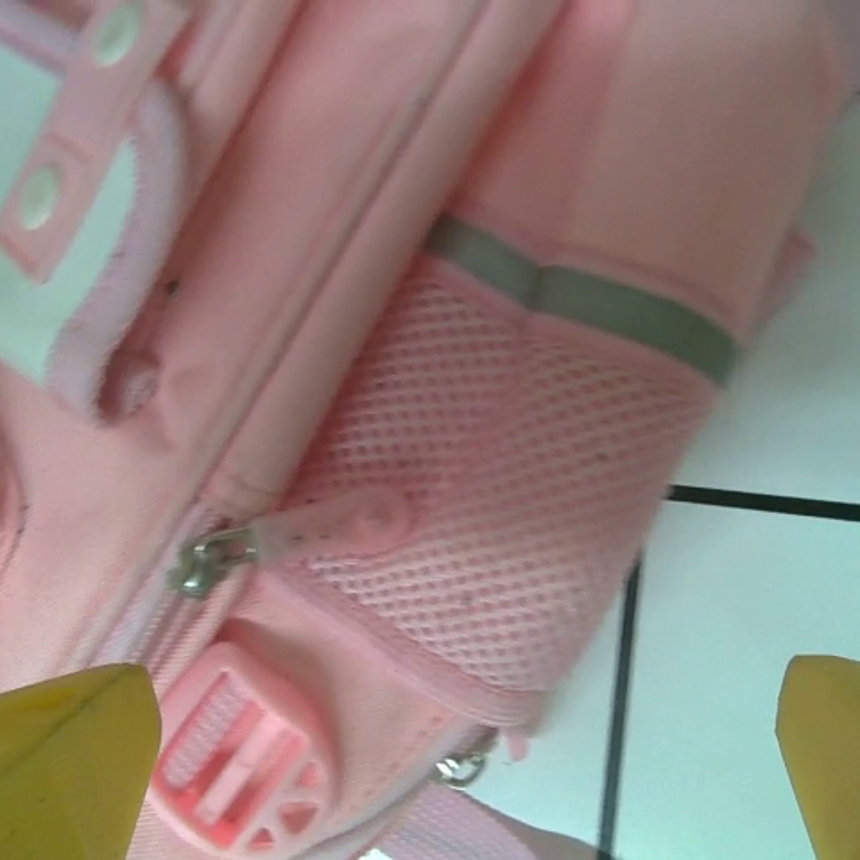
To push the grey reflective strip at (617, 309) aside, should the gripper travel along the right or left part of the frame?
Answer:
Right.
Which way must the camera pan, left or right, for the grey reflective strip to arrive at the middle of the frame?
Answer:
Right.
